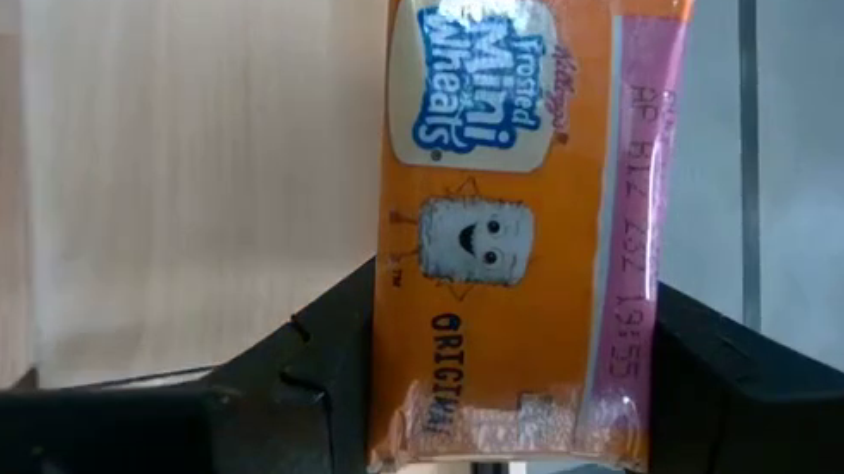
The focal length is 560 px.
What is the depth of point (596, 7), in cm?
7.1
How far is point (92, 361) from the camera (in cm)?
16.7
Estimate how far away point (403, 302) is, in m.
0.07
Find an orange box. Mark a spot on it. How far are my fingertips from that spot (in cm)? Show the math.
Where the fingertips would meet: at (496, 269), depth ≈ 10.9 cm
Orange box: at (538, 45), depth ≈ 7.1 cm
Forward = object depth - fingertip depth = 7.1 - 10.9 = -3.8 cm
Right of the fingertips ≈ 0.2 cm
Down from the fingertips ≈ -3.5 cm
Straight-line distance = √(forward² + right² + down²) = √((-3.8)² + 0.2² + (-3.5)²) = 5.2 cm
